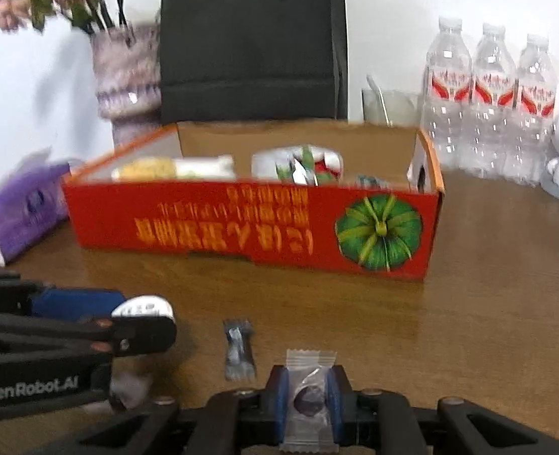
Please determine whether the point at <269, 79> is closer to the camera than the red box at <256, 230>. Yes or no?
no

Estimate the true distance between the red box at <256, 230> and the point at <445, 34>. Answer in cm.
38.7 centimetres

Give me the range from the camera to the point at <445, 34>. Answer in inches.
16.7 inches

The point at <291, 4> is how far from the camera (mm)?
404 millimetres

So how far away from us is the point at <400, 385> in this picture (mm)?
173 millimetres

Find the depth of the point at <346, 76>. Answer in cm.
51.1 centimetres

